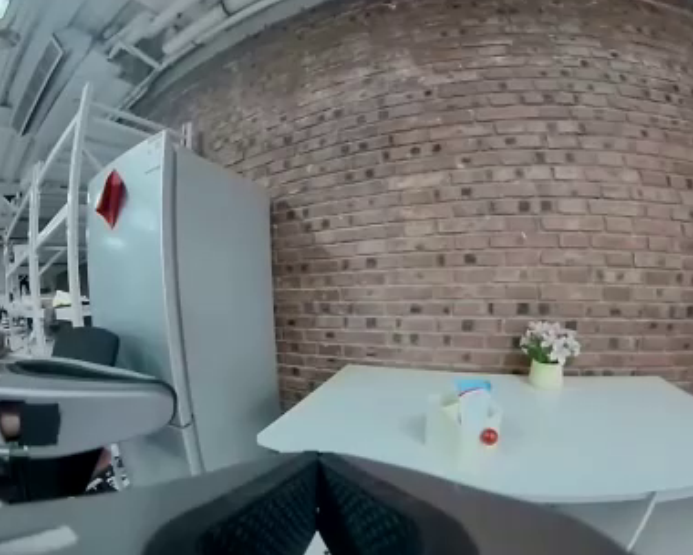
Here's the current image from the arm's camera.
(1) How much distance lies between the point at 453,161 and the box at 458,420, point to point? (in centimetres) Digits only.
Solution: 85.5
(2) Is the box at 458,420 more than 29 cm from where the picture was taken?
Solution: yep
(3) How far away does the point at 165,241 sit from the point where this was shot? (in centimetres) Digits only.
Solution: 63.3
(4) Using depth, how far is the point at 542,402 from the point at 330,176? (in centimetres) Digits only.
Solution: 106.1
(5) how far between the point at 520,484 and the point at 135,104
(in centimetres) Digits only.
Solution: 276.1
(6) Give the 3D distance separating the point at 165,241 and the point at 420,426. (in centimetres) Digits only.
Solution: 77.7
